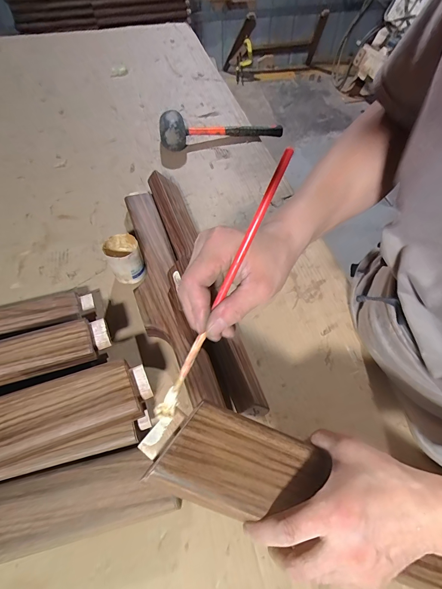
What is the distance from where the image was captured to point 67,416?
1.245ft

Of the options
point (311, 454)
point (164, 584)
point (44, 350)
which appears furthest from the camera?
point (44, 350)

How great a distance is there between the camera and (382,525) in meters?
0.234

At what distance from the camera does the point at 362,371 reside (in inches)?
19.05

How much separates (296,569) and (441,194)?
322mm

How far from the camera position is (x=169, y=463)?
0.818 ft

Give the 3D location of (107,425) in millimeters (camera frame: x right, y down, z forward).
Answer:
(-147, 169, 392)

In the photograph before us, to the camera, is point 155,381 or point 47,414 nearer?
point 47,414

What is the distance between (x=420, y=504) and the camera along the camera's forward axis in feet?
0.780

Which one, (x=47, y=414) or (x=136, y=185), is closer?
(x=47, y=414)

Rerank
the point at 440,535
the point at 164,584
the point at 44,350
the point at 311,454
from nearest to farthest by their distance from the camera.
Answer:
the point at 440,535, the point at 311,454, the point at 164,584, the point at 44,350

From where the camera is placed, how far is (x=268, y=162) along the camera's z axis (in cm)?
83.5

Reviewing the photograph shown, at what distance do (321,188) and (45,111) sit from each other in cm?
114.5

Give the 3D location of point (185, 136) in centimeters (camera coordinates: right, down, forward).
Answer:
(-10.1, -44.8, 86.5)

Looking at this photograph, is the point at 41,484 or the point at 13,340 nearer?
the point at 41,484

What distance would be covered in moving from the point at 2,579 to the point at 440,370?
0.548 meters

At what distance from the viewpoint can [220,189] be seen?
764 mm

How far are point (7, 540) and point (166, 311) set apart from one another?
1.100 ft

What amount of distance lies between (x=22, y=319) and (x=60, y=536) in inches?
12.60

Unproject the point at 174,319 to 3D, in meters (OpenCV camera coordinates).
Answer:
(-0.076, 0.041, 0.500)

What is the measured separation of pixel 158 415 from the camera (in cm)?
28.1

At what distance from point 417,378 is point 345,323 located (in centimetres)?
17.4

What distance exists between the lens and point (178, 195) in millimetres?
696
